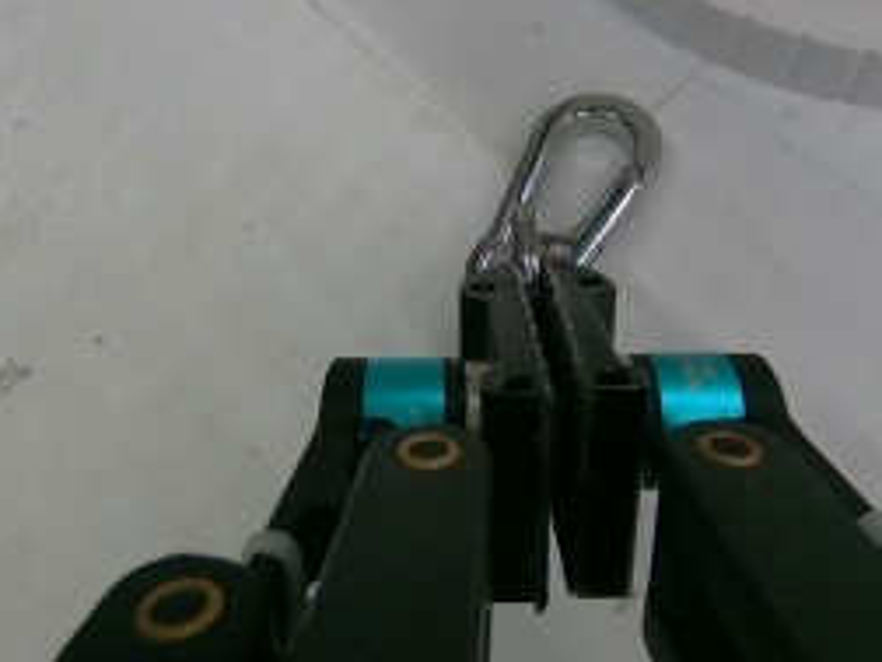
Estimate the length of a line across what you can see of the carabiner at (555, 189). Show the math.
Real size: about 2.1 cm
Endpoints: (517, 170), (620, 223)
Size in pixels = sqrt((620 - 517)^2 + (223 - 170)^2) = 116 px
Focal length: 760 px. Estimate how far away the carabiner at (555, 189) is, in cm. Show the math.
Distance from the camera = focal length * real size / size in pixels = 760 * 2.1 / 116 = 13.8 cm
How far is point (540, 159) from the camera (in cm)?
14.3
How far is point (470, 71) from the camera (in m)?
0.15
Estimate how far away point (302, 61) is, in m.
0.16
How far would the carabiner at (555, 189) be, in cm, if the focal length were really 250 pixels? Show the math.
Distance from the camera = focal length * real size / size in pixels = 250 * 2.1 / 116 = 4.5 cm
